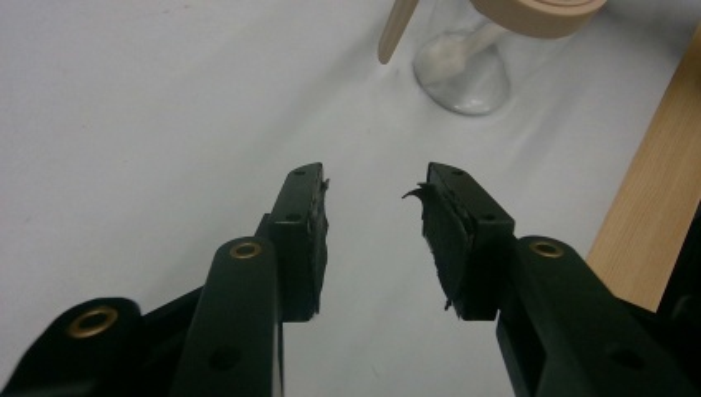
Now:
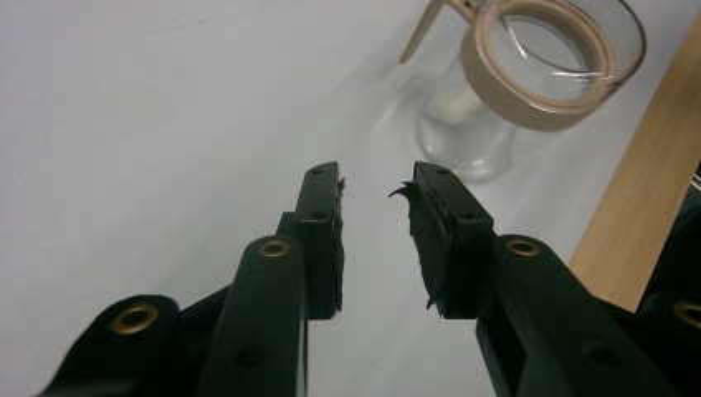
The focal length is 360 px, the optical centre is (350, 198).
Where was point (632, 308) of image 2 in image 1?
[653, 307]
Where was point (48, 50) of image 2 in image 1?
[22, 36]
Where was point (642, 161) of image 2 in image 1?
[659, 150]
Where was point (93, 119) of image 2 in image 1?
[71, 110]
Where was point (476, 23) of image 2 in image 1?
out of view
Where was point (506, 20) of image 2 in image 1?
out of view
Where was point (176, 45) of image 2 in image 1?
[161, 31]
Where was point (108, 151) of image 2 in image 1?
[87, 144]
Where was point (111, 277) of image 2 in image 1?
[89, 280]
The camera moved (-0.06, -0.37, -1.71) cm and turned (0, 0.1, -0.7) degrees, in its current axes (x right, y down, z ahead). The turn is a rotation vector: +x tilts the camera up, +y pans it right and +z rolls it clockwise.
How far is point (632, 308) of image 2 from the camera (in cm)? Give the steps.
In image 1: (653, 307)
Lens distortion: small
Corrected for the turn = (653, 307) rotated by (0, -0.1, 0.7) degrees = (651, 311)
Shift in x = 651 - 632 = 19 px
Pixels from centre = 651 - 350 = 301 px
Depth = (focal length · move right - pixels from centre · move ahead) / shift = (360 · (-0.06) - 301 · (-1.71)) / 19 = (-21.6 - (-514.71)) / 19 = 493.11 / 19 = 26.0 cm
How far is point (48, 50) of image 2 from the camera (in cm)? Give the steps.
In image 1: (22, 36)
Lens distortion: small
Corrected for the turn = (22, 36) rotated by (0, -0.1, 0.7) degrees = (23, 32)
Shift in x = 23 - 48 = -25 px
Pixels from centre = 23 - 350 = -327 px
Depth = (focal length · move right - pixels from centre · move ahead) / shift = (360 · (-0.06) - (-327) · (-1.71)) / (-25) = (-21.6 - 559.17) / (-25) = -580.77 / (-25) = 23.2 cm
